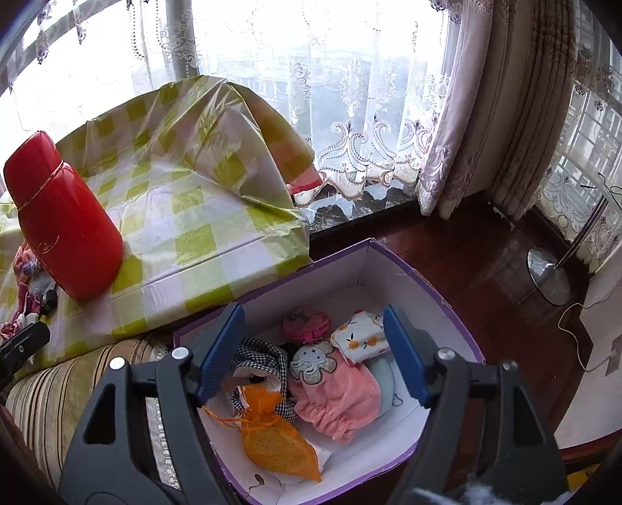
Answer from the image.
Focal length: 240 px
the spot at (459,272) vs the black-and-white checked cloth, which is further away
The spot at (459,272).
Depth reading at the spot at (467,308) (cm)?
About 90.2cm.
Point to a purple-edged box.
(393,258)
